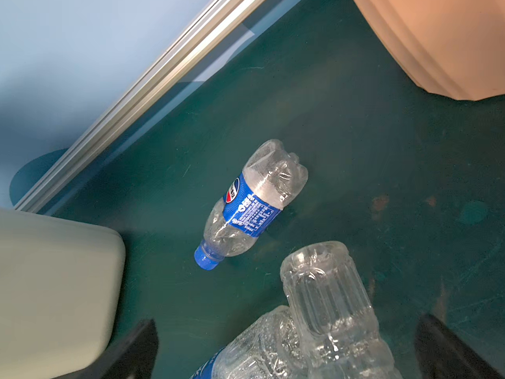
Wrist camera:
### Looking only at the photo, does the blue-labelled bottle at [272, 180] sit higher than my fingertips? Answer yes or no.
yes

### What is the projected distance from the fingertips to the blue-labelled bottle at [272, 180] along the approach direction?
167 mm

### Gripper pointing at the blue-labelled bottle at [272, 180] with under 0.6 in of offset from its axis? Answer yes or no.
no

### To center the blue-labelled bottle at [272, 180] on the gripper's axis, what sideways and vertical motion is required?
left: 3 mm and down: 29 mm

